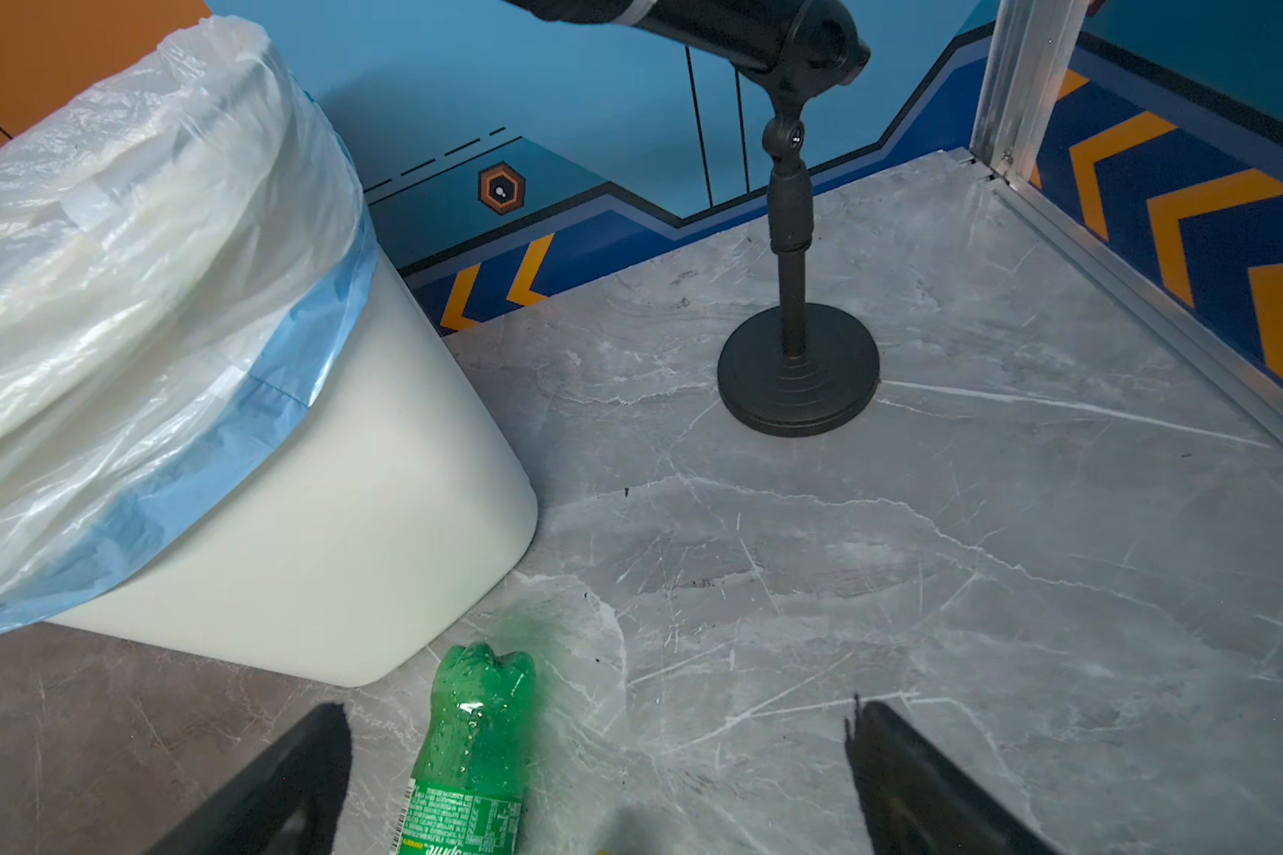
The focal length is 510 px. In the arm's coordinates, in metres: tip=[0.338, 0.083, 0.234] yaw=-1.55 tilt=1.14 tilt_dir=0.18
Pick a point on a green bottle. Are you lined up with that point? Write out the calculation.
Green bottle: at (456, 834)
Going straight down, the gripper lands at: (737, 804)
Error right in the image: about -0.127 m
Error up in the image: about -0.011 m
Image right, in the arm's axes = (cos(yaw), sin(yaw)) = (cos(-1.55), sin(-1.55)) = (0.021, -1.000)
Image up, in the arm's axes = (-sin(yaw), cos(yaw)) = (1.000, 0.021)
Move = error right * image right + error up * image up = -0.127 * (0.021, -1.000) + (-0.011) * (1.000, 0.021) = (-0.014, 0.127) m
New position = tip + move = (0.338, 0.083) + (-0.014, 0.127) = (0.324, 0.210) m
Distance to move = sqrt((-0.014)^2 + 0.127^2) = 0.128 m
Lined up (within 0.02 m)? 0.128 >= 0.02, so no
